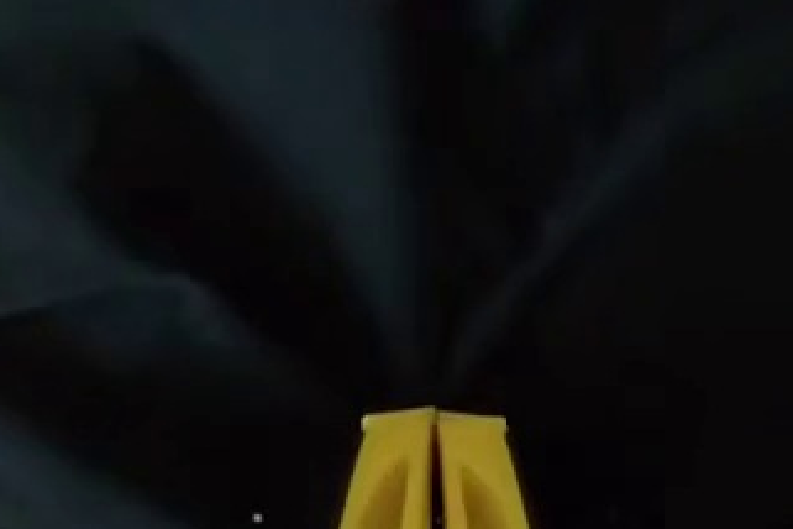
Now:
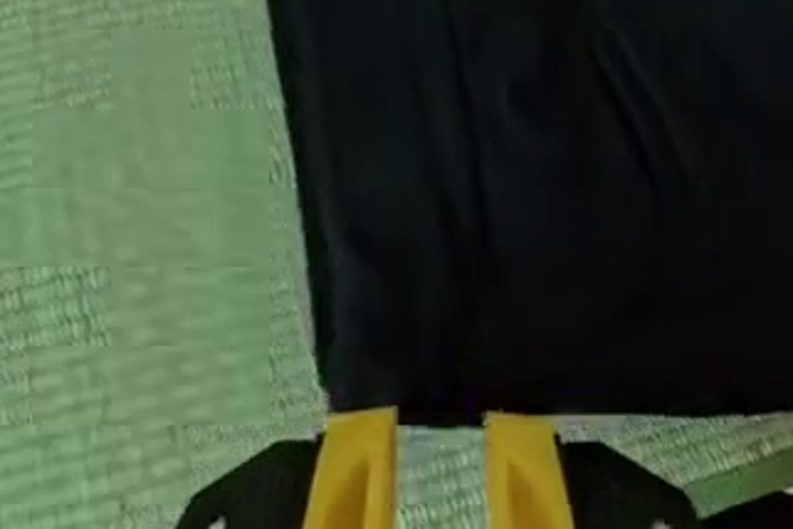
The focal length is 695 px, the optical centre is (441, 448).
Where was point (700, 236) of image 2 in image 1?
[137, 445]
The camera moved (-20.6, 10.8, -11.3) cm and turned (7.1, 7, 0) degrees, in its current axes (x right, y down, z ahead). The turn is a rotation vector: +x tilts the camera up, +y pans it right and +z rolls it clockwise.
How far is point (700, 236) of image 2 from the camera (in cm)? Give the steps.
In image 1: (137, 445)
Lens distortion: too large to triangulate
Depth ≈ 27.1 cm
